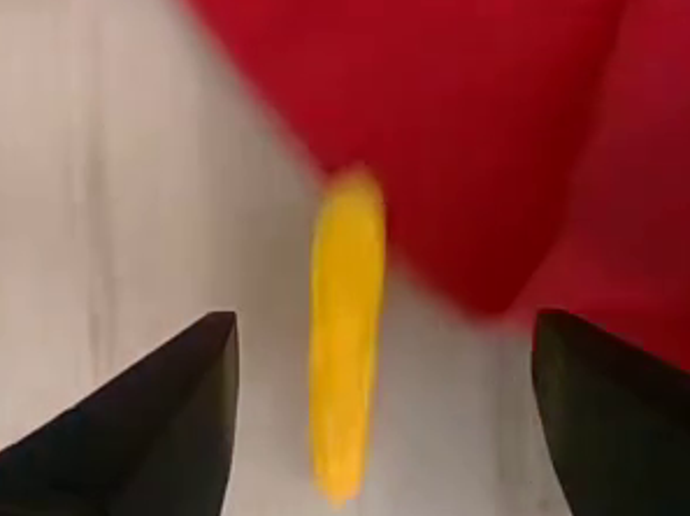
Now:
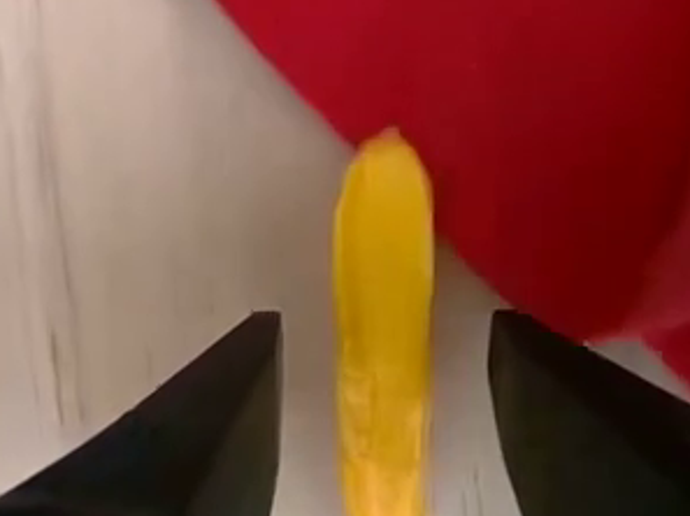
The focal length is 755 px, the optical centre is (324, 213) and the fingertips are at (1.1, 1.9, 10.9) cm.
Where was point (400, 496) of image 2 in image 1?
[350, 442]
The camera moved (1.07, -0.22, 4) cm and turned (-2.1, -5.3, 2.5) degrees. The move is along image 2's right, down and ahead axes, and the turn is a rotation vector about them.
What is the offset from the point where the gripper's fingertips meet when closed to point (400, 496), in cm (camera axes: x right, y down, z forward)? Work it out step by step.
Same point in image 1: (350, 442)
Lens distortion: small
With the camera's turn undone = (350, 442) rotated by (2.1, 5.3, -2.5) degrees = (429, 411)
Disparity in y = 411 - 496 = -85 px
Pixels from centre = 411 - 213 = 198 px
Depth = (focal length * move down - pixels from centre * move ahead) / disparity = (755 * (-0.22) - 198 * 4) / (-85) = (-166.1 - 792) / (-85) = -958.1 / (-85) = 11.3 cm
Right of the camera = (x - centre x) * depth / focal length = (400 - 324) * 11.3 / 755 = 1.1 cm
Down from the camera = (y - centre y) * depth / focal length = (496 - 213) * 11.3 / 755 = 4.2 cm
Offset = (right, down, depth) - fingertips = (1.1, 4.2, 11.3) - (1.1, 1.9, 10.9) = (0.0, 2.3, 0.4) cm
Between the fingers? no
